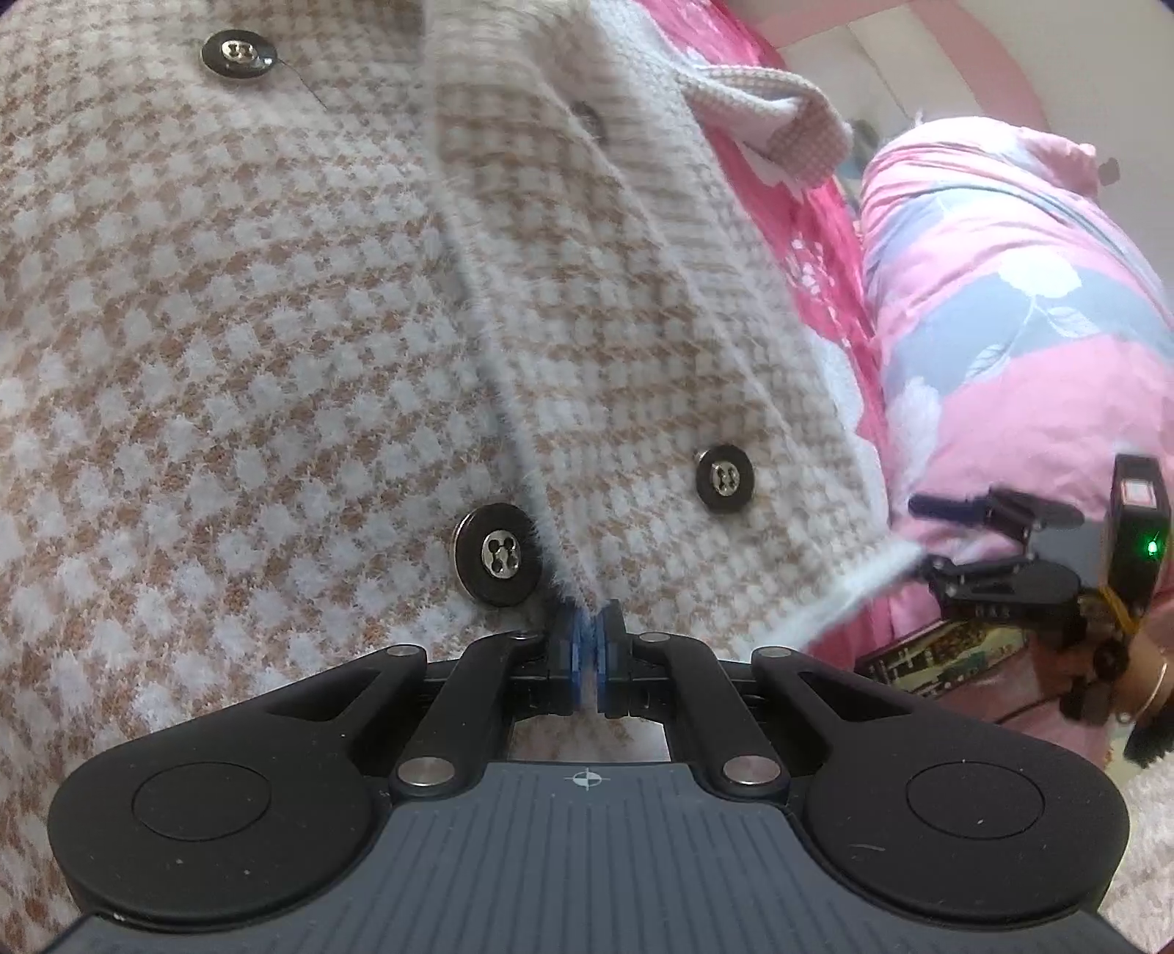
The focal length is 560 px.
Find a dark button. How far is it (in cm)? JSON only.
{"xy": [495, 541], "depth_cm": 14.6}
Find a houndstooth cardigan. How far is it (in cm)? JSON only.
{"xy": [356, 296], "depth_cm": 13.0}
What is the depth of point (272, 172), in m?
0.114
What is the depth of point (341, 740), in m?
0.065
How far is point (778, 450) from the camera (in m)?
0.210
